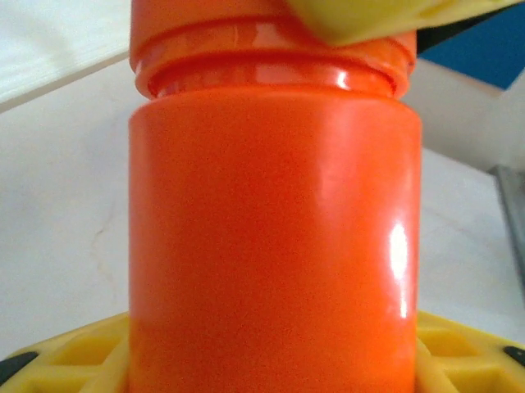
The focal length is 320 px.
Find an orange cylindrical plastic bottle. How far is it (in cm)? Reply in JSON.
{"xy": [276, 141], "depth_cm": 4.7}
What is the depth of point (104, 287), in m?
0.291
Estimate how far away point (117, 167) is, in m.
0.397
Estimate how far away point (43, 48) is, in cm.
45.6
